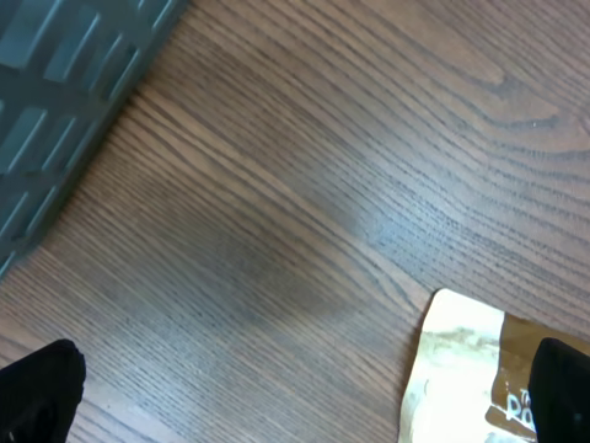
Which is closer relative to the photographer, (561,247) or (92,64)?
(92,64)

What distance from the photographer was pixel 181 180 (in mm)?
226

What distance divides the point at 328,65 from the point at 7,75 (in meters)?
0.15

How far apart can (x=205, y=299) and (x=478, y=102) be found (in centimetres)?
19.1

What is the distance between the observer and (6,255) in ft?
0.59

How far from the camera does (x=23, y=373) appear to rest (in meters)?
0.07

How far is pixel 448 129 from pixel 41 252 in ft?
0.80

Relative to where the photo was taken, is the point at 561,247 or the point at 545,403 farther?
the point at 561,247

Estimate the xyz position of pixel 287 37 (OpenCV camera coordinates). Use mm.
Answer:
(-4, -101, 219)

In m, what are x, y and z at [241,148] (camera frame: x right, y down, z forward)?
(-0.030, -0.041, 0.225)

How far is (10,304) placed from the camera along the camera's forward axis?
9.24 inches

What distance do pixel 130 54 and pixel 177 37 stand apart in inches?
2.19

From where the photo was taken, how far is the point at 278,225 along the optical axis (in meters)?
0.23

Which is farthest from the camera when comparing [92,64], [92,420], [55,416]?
[92,420]

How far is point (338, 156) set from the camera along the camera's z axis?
0.23m

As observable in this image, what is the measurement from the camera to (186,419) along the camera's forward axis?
9.49 inches

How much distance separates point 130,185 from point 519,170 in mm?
221

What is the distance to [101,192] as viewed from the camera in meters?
0.23

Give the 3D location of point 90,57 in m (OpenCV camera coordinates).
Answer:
(-0.073, -0.058, 0.142)

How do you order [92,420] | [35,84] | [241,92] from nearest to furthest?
[35,84] < [241,92] < [92,420]

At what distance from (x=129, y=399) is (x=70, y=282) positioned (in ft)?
0.26

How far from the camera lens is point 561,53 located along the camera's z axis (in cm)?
21.9

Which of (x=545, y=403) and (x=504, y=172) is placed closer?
(x=545, y=403)
